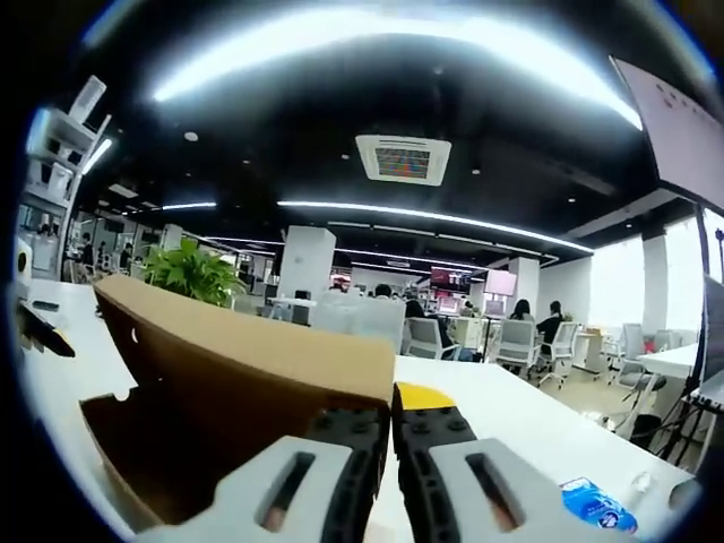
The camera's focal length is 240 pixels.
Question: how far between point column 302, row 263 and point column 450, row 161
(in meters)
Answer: 3.6

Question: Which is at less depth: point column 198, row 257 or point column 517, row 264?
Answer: point column 198, row 257

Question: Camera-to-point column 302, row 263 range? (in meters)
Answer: 4.9

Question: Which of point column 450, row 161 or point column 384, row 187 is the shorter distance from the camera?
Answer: point column 450, row 161

